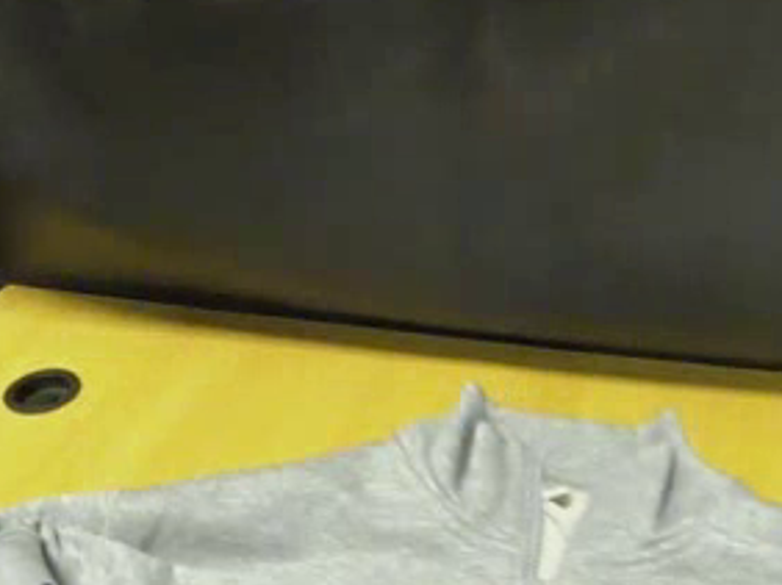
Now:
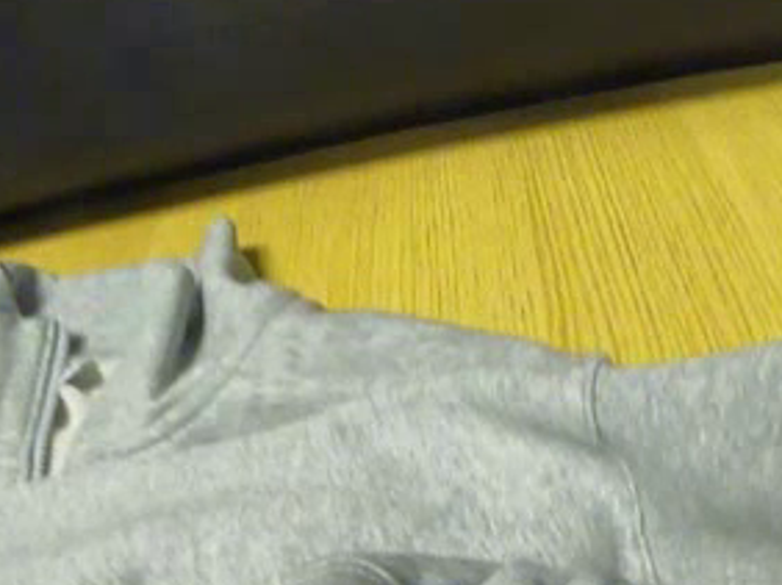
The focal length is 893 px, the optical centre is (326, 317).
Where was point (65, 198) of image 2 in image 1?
[519, 340]
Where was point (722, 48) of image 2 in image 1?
out of view
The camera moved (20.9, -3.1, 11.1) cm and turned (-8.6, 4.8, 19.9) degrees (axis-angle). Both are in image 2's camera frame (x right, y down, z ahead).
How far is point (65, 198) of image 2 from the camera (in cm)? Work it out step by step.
In image 1: (519, 340)
Lens distortion: too large to triangulate
Estimated depth ≈ 47.9 cm
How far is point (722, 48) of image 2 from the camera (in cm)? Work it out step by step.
In image 1: out of view, so can't triangulate
Estimated depth ≈ 39.5 cm
